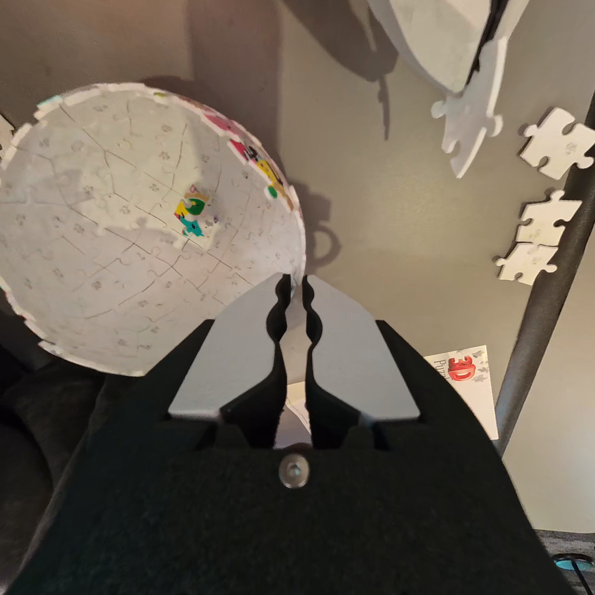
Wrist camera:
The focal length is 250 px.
By what amount is the spot at pixel 513,446 deeper than the spot at pixel 96,299? Tell me briefly. Looks like 14.4 cm.
